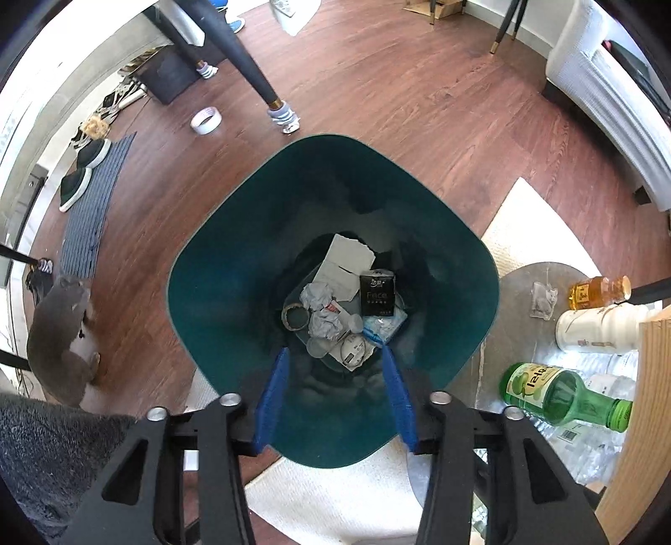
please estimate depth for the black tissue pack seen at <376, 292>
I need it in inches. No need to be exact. About 15 in
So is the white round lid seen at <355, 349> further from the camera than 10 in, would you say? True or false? True
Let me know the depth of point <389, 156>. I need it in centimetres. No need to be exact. About 49 cm
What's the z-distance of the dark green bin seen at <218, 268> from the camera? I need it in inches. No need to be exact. About 10 in
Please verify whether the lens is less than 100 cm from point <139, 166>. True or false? True
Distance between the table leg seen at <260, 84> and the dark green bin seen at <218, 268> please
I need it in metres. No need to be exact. About 0.40 m
